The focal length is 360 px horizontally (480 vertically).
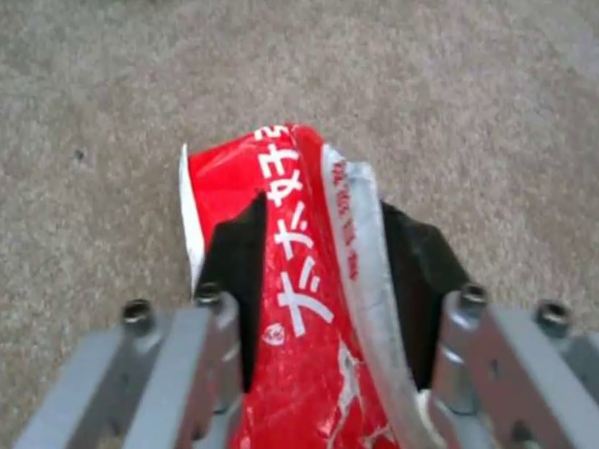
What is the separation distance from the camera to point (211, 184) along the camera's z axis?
0.543 ft

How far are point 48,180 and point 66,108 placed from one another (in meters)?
0.037

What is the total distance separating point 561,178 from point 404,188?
0.109m

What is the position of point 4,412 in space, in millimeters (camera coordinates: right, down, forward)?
(-109, 52, 129)

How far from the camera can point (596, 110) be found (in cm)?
26.5

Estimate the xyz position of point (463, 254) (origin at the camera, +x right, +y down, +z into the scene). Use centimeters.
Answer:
(8.8, 1.2, 19.3)

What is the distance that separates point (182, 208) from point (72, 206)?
0.184ft

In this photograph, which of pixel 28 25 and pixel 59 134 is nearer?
pixel 59 134

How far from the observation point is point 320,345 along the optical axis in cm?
13.5

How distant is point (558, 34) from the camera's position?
11.89 inches

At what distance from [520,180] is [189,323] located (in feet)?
0.725

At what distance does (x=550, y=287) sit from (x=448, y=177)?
0.068 m

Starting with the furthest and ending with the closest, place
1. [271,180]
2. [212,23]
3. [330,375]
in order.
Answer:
1. [212,23]
2. [271,180]
3. [330,375]

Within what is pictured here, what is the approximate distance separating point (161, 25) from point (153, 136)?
0.073 m

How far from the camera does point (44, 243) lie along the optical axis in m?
0.157

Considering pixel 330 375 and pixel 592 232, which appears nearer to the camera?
pixel 330 375

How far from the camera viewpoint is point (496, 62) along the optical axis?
0.887 feet

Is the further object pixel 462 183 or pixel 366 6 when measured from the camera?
pixel 366 6

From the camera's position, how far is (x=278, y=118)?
211 mm

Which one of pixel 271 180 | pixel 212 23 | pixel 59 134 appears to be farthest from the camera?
pixel 212 23

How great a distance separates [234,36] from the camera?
236mm

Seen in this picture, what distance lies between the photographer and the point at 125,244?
16.3 cm

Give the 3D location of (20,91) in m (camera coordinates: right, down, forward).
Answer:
(-0.152, -0.055, 0.190)
